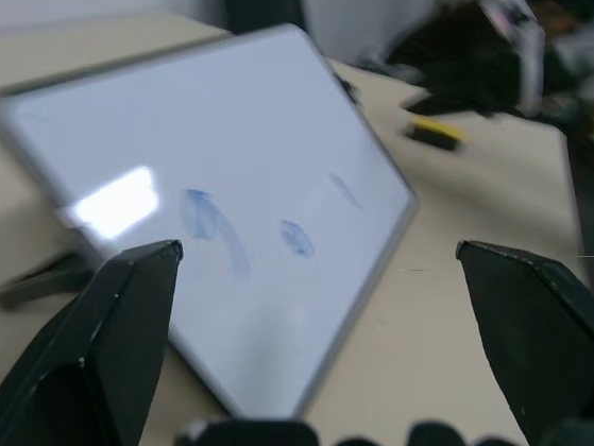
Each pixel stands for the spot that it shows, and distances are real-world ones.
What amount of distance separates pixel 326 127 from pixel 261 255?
0.468 ft

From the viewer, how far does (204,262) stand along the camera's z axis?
0.637ft

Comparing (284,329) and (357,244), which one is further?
(357,244)

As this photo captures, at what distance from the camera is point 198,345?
17.6cm

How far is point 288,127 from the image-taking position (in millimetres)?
288

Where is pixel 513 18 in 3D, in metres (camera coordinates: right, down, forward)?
(0.192, -0.181, 0.369)

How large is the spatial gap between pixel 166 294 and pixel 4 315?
0.575 ft

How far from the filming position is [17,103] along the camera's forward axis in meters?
0.159

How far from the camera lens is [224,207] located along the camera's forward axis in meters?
0.216

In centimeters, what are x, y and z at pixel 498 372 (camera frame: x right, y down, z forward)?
(4.1, 3.0, 8.6)

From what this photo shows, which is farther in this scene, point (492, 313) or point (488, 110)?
point (488, 110)

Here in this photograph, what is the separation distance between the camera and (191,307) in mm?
180

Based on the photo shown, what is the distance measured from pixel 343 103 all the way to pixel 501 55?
0.148m

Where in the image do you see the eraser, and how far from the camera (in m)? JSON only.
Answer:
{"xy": [434, 132], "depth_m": 0.523}

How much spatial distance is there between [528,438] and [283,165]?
0.211 metres

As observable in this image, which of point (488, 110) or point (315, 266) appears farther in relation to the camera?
point (488, 110)

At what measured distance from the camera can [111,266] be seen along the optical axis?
0.245 feet

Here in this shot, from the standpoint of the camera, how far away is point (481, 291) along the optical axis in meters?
0.094
